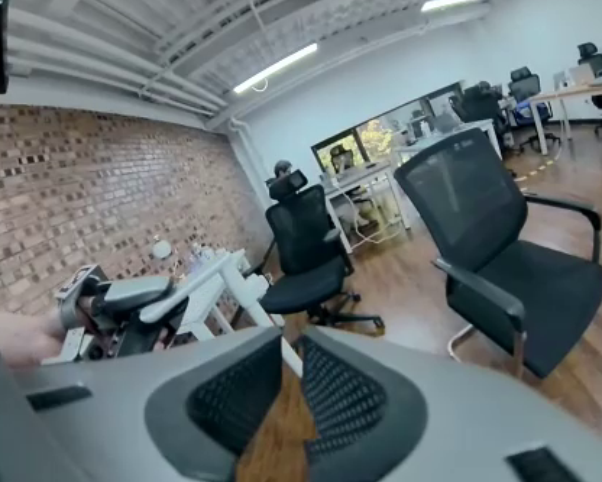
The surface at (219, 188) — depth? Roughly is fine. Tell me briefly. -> About 2.9m from the camera.
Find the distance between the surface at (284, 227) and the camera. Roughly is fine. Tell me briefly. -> Somewhere near 1.6m.
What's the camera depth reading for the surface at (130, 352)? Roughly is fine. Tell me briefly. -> 0.2m, roughly.
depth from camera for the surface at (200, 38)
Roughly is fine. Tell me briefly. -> About 1.7m.
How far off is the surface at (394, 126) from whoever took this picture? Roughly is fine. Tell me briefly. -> Somewhere near 3.8m.
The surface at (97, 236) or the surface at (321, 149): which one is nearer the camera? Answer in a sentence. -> The surface at (97, 236) is nearer the lens.
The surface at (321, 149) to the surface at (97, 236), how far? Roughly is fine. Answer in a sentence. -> They're about 3.7m apart.
